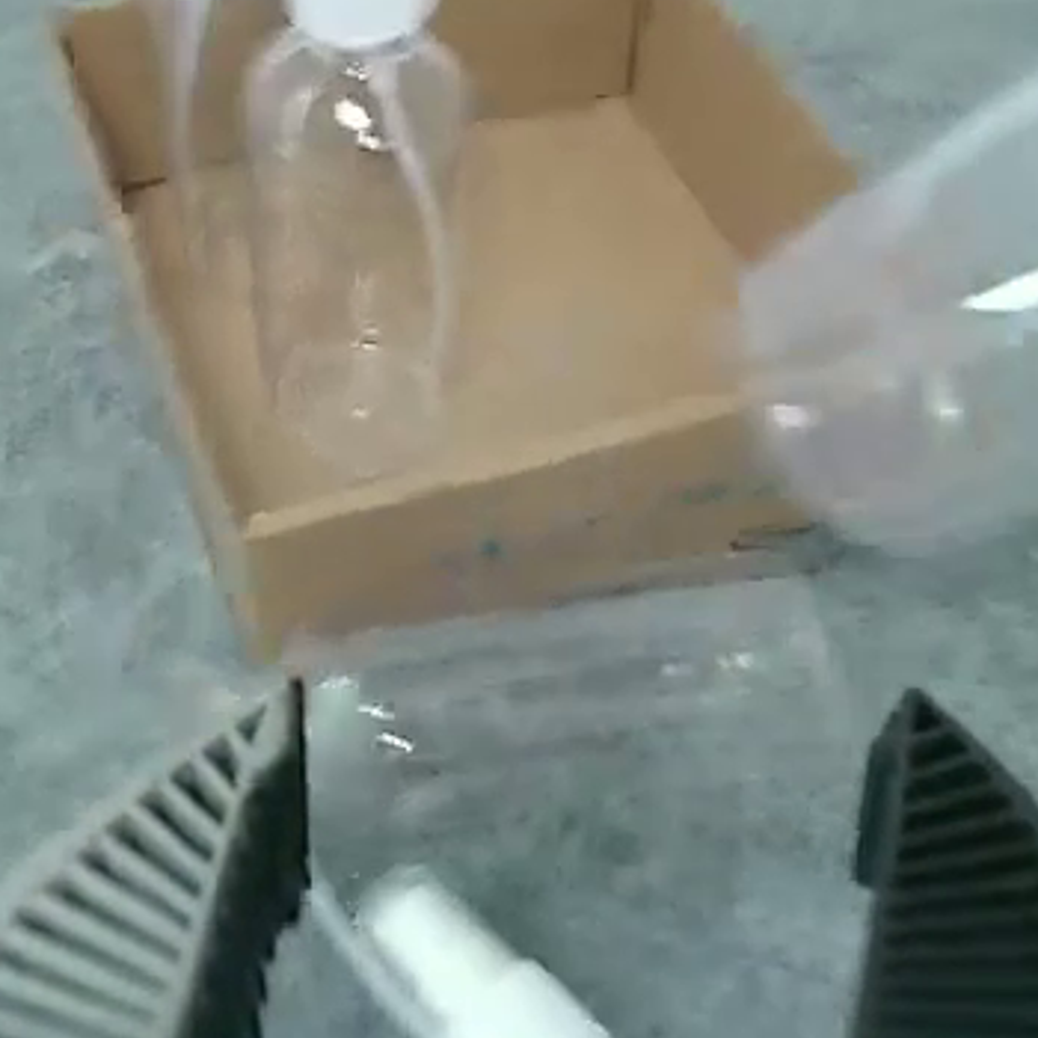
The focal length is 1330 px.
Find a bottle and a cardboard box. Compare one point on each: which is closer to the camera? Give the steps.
Bottle: at (357, 96), depth ≈ 23.1 cm
Cardboard box: at (642, 155), depth ≈ 37.3 cm
Comparison: 23.1 < 37.3
Closer: bottle
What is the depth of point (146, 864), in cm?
10.0
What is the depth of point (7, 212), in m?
0.35
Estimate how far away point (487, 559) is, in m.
0.26
